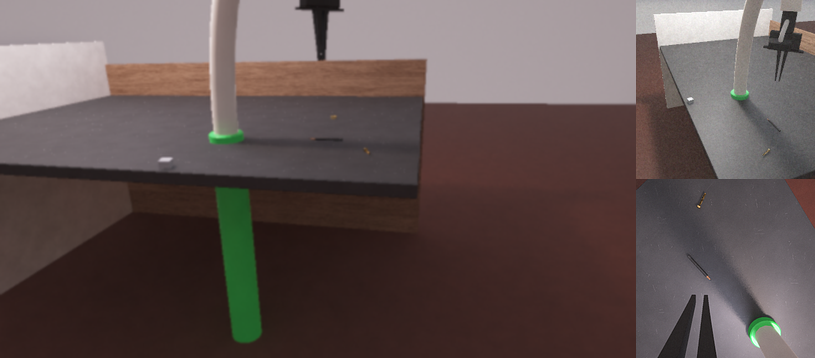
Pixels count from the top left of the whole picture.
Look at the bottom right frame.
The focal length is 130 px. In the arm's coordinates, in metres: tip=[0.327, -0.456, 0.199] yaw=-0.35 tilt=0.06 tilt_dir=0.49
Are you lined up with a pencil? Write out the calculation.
Pencil: at (698, 266)
Going straight down, the gripper lands at: (702, 266)
Gap right in the image ~ -0.011 m
Gap up in the image ~ 0.000 m
Image right, in the arm's axes = (cos(yaw), sin(yaw)) = (cos(-0.35), sin(-0.35)) = (0.939, -0.343)
Image up, in the arm's axes = (-sin(yaw), cos(yaw)) = (0.343, 0.939)
Move = gap right * image right + gap up * image up = -0.011 * (0.939, -0.343) + 0.000 * (0.343, 0.939) = (-0.010, 0.004) m
Goal = tip + move = (0.327, -0.456) + (-0.010, 0.004) = (0.317, -0.452) m
Length of the move = sqrt((-0.010)**2 + 0.004**2) = 0.011 m
Lined up (within 0.02 m)? 0.011 < 0.02, so yes
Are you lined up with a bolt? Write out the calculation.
Bolt: at (701, 201)
Going straight down, the gripper lands at: (702, 266)
Gap right in the image ~ -0.005 m
Gap up in the image ~ 0.158 m
Image right, in the arm's axes = (cos(yaw), sin(yaw)) = (cos(-0.35), sin(-0.35)) = (0.939, -0.343)
Image up, in the arm's axes = (-sin(yaw), cos(yaw)) = (0.343, 0.939)
Move = gap right * image right + gap up * image up = -0.005 * (0.939, -0.343) + 0.158 * (0.343, 0.939) = (0.049, 0.150) m
Goal = tip + move = (0.327, -0.456) + (0.049, 0.150) = (0.376, -0.306) m
Length of the move = sqrt(0.049**2 + 0.150**2) = 0.158 m
Lined up (within 0.02 m)? 0.158 >= 0.02, so no
